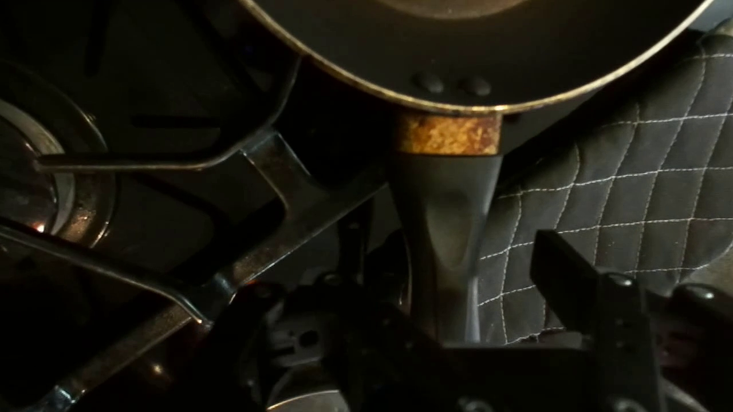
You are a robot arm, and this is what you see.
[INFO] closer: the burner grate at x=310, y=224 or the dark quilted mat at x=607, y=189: The burner grate
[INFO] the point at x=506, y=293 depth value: 257mm
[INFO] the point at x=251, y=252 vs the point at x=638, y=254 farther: The point at x=638, y=254
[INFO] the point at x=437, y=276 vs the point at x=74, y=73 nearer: The point at x=437, y=276
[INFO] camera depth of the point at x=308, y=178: 201mm
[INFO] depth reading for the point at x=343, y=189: 205mm
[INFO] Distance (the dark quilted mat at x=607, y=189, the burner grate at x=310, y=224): 175mm
